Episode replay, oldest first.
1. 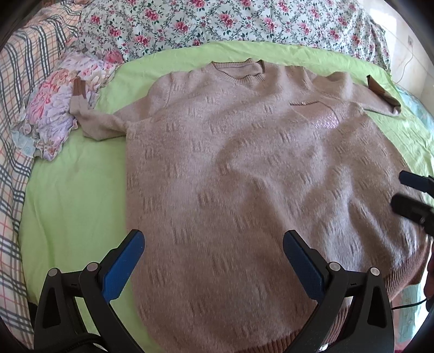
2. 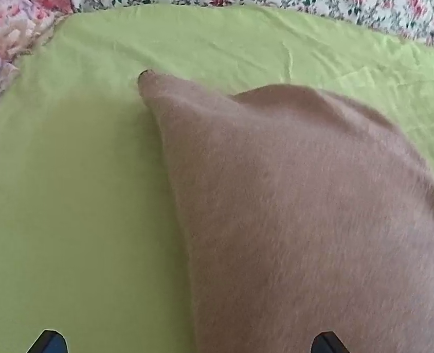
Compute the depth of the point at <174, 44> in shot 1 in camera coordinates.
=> approx. 40.8 centimetres
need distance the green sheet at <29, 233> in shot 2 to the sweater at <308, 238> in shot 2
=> approx. 20.6 centimetres
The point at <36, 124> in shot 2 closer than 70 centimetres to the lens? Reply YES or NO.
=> YES
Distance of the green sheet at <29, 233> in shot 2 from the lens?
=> approx. 22.0 centimetres
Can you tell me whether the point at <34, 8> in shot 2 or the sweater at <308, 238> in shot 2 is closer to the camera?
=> the sweater at <308, 238> in shot 2
